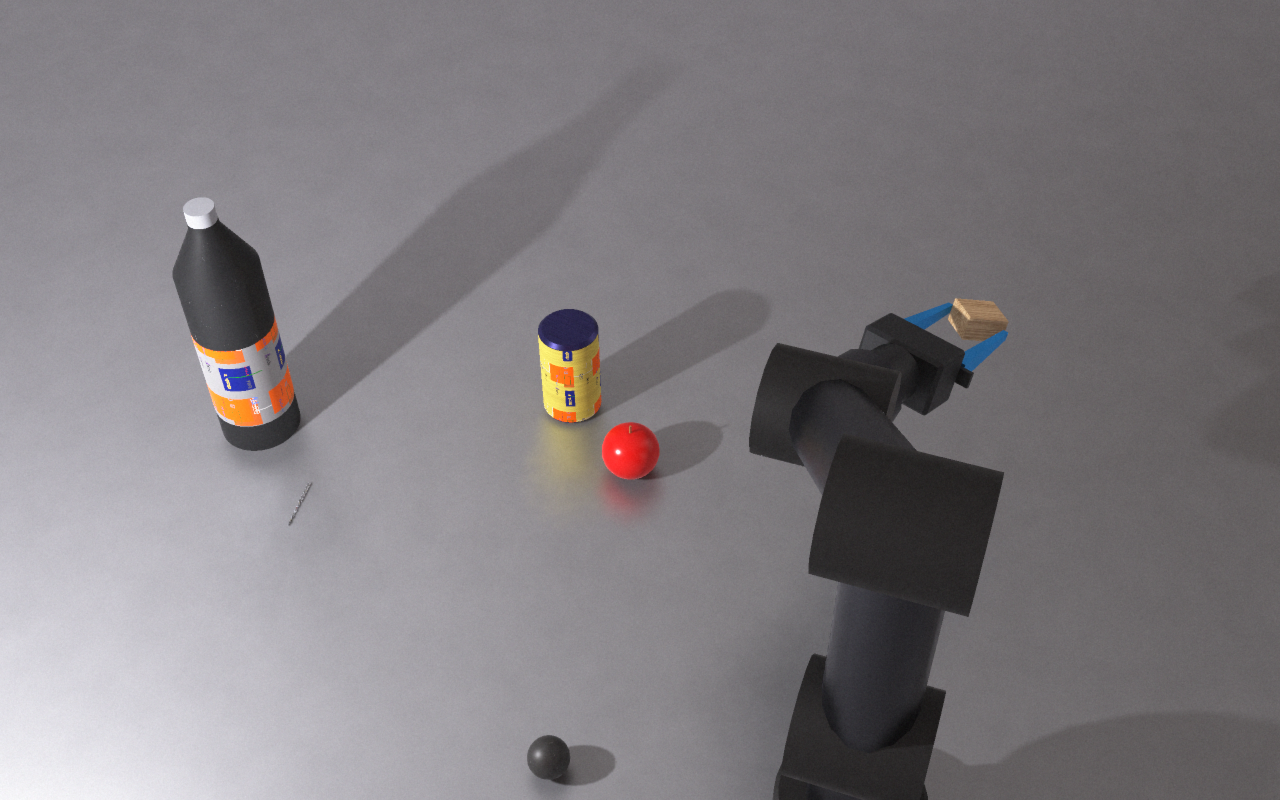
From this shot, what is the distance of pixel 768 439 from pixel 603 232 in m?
0.667

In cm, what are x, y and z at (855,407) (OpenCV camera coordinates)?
(17.4, 0.6, 116.6)

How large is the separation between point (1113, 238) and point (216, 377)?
1.118m

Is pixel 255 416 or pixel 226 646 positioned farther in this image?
pixel 255 416

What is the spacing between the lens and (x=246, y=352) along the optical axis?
1507mm

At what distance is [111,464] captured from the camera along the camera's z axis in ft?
5.247

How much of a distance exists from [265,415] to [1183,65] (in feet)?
4.649

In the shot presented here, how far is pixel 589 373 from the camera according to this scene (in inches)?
62.43

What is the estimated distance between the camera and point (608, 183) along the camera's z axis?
1.938 meters

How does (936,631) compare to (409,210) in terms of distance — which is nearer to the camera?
(936,631)

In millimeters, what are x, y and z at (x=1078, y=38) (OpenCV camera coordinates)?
(659, -544, 2170)

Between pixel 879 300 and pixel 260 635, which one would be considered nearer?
pixel 260 635

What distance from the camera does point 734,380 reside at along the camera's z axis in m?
1.680

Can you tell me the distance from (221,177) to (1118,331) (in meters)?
1.183

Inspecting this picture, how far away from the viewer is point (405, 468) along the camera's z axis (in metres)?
1.591

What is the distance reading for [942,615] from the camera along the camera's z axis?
1058mm

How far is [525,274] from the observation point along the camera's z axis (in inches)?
71.35

